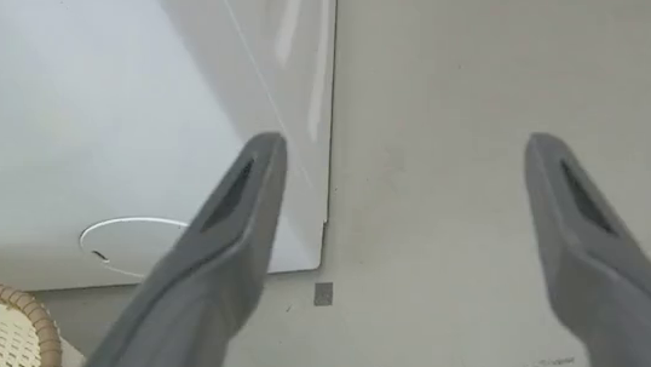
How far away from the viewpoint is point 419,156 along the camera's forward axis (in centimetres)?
58.5

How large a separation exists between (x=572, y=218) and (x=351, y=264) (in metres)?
0.46

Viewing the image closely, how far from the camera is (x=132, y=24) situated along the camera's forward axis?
276 mm

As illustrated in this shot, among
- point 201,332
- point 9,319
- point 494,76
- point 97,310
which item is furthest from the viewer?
point 494,76

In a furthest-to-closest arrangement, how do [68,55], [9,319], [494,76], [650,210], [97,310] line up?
[494,76]
[97,310]
[650,210]
[9,319]
[68,55]

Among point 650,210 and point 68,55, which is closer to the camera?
point 68,55

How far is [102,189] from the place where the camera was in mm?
404

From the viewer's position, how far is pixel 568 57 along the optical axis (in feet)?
1.98

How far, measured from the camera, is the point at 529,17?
64.2 cm

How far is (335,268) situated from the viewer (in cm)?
54.5

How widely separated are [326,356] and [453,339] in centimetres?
10.5

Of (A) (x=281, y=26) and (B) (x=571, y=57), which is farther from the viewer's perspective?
(B) (x=571, y=57)

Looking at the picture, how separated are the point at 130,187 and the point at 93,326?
0.673 ft

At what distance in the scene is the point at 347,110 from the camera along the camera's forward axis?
635mm

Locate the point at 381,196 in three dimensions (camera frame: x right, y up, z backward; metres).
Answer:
(0.054, -0.012, -0.571)

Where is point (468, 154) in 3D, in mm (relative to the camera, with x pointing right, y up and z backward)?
(140, 29, -573)

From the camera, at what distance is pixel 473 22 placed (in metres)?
0.66

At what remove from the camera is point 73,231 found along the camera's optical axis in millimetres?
458

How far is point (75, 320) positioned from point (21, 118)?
27.3cm

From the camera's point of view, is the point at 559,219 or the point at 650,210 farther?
the point at 650,210

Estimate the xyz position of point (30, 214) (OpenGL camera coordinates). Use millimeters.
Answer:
(-203, -20, -439)

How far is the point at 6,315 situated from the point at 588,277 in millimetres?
441

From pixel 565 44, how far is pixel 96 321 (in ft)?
1.75
